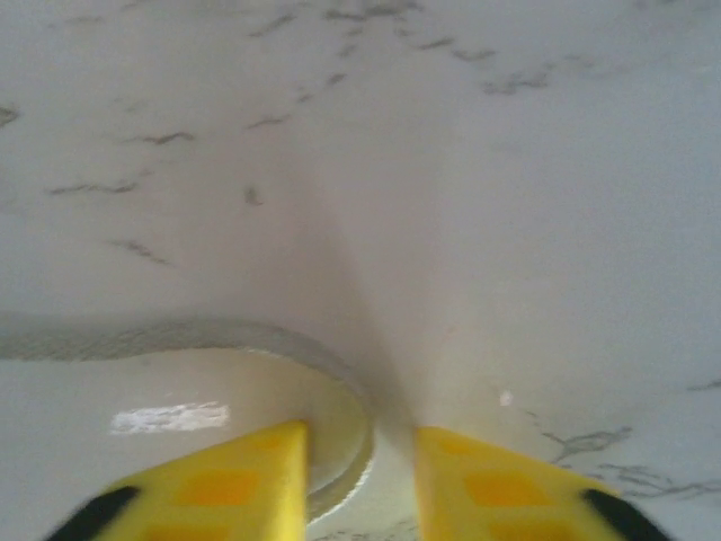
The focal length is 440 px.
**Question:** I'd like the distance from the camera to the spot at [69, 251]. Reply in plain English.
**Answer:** Roughly 8.3 centimetres from the viewpoint.

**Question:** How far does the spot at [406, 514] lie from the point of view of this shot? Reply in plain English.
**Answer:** 9.8 centimetres.

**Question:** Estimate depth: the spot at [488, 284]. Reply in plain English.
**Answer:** Depth: 8.3 centimetres.

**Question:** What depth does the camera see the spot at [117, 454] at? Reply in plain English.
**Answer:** Depth: 9.5 centimetres.

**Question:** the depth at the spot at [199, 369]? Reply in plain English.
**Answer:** About 8.9 centimetres from the camera.

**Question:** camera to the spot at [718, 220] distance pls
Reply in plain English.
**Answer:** Depth: 7.9 centimetres.

